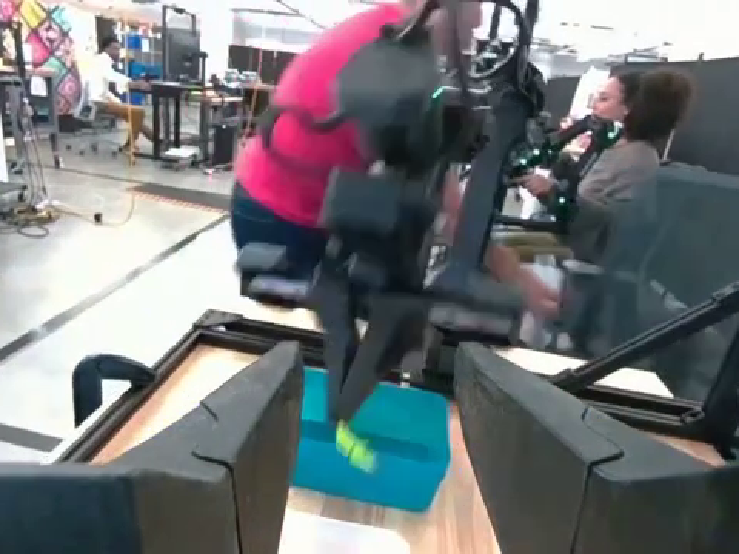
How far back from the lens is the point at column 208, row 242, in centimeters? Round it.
The point at column 208, row 242 sits about 375 centimeters away.

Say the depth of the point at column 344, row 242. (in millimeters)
About 287 millimeters.

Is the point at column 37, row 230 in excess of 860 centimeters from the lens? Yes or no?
no

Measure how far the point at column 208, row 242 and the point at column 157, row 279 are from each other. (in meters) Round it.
roughly 0.79 meters

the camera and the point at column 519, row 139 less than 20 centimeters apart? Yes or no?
no

